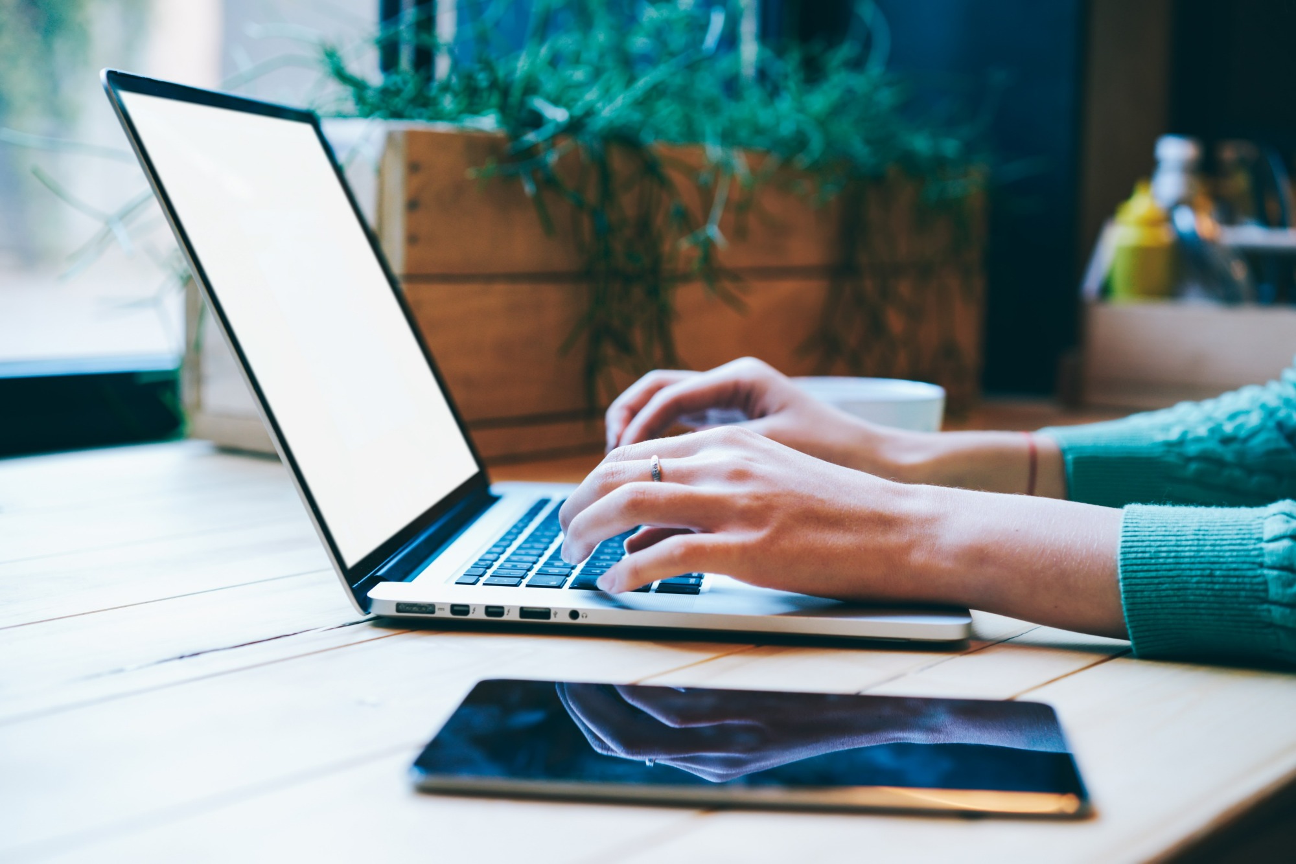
The estimated depth of the laptop keyboard from the camera is 25.7 inches.
Physically, the black tablet is about 7.2 inches in length.
Depth-wise, of the black tablet and the wooden planter box at <543, 290>, the nearer is the black tablet.
Measured along its longest side, the white mug at <858, 401> is about 5.3 inches.
